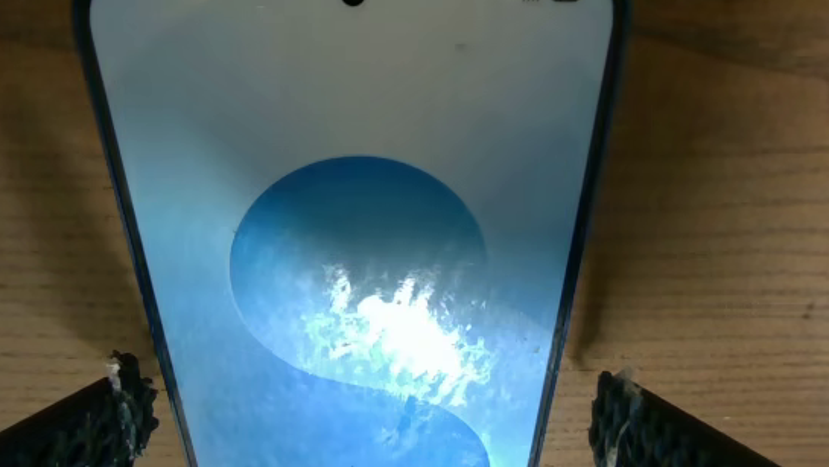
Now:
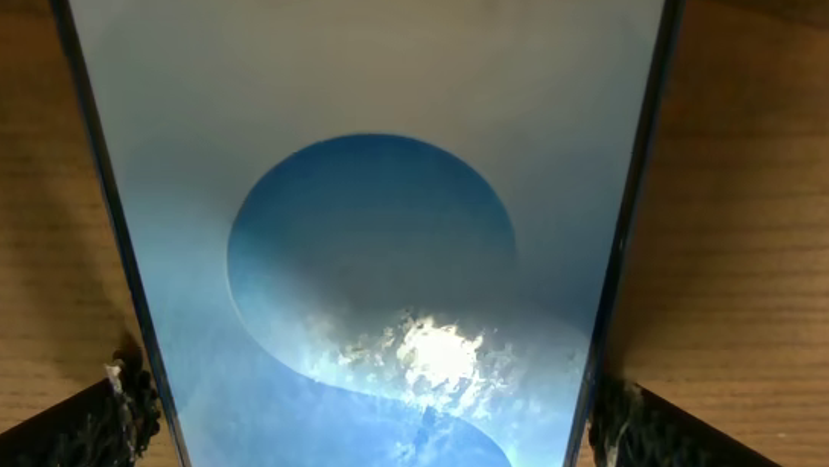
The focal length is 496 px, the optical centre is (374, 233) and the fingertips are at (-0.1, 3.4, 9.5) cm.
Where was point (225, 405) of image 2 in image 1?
[226, 395]
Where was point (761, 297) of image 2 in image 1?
[701, 293]
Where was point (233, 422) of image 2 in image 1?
[233, 410]
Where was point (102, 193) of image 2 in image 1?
[118, 206]
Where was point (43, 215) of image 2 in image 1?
[61, 225]
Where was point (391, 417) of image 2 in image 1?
[377, 405]
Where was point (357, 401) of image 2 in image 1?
[346, 391]
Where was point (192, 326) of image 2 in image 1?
[198, 324]
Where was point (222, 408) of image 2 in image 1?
[223, 398]
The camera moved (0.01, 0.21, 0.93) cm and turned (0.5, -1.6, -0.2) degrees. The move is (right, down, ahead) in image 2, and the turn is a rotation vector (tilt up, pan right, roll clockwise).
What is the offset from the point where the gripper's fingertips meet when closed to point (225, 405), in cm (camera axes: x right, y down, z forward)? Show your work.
Same point in image 1: (226, 395)
Lens distortion: small
Corrected for the turn = (226, 395) rotated by (-0.5, 1.6, 0.2) degrees = (240, 398)
Parallax in x = 240 − 225 = 15 px
Pixels from centre = 240 − 374 = -134 px
Depth = (focal length × move right − pixels from centre × move ahead) ÷ parallax = (496 × 0.01 − (-134) × 0.93) ÷ 15 = (4.96 − (-124.62)) ÷ 15 = 129.58 ÷ 15 = 8.6 cm
Right of the camera = (x − centre x) × depth ÷ focal length = (225 − 374) × 8.6 ÷ 496 = -2.6 cm
Down from the camera = (y − centre y) × depth ÷ focal length = (405 − 233) × 8.6 ÷ 496 = 3.0 cm
From the fingertips = (right, down, depth) − fingertips = (-2.6, 3.0, 8.6) − (-0.1, 3.4, 9.5) = (-2.5, -0.4, -0.9) cm
Between the fingers? maybe
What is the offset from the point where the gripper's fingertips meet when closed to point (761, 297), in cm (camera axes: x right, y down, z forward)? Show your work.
Same point in image 1: (701, 293)
Lens distortion: small
Corrected for the turn = (701, 293) rotated by (-0.5, 1.6, 0.2) degrees = (721, 300)
Parallax in x = 721 − 761 = -40 px
Pixels from centre = 721 − 374 = 347 px
Depth = (focal length × move right − pixels from centre × move ahead) ÷ parallax = (496 × 0.01 − 347 × 0.93) ÷ (-40) = (4.96 − 322.71) ÷ (-40) = -317.75 ÷ (-40) = 7.9 cm
Right of the camera = (x − centre x) × depth ÷ focal length = (761 − 374) × 7.9 ÷ 496 = 6.2 cm
Down from the camera = (y − centre y) × depth ÷ focal length = (297 − 233) × 7.9 ÷ 496 = 1.0 cm
From the fingertips = (right, down, depth) − fingertips = (6.2, 1.0, 7.9) − (-0.1, 3.4, 9.5) = (6.3, -2.4, -1.6) cm
Between the fingers? no
